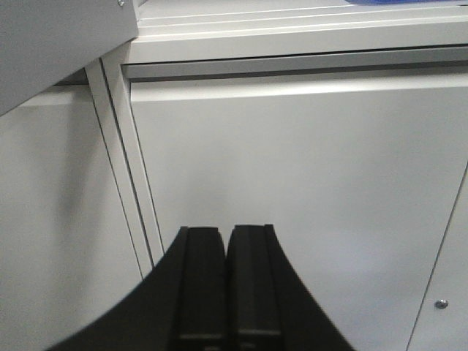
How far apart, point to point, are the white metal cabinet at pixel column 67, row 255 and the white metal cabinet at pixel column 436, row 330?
62.4 cm
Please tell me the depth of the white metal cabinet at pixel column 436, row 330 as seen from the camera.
61.6 cm
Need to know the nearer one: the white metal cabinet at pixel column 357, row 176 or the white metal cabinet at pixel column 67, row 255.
The white metal cabinet at pixel column 357, row 176
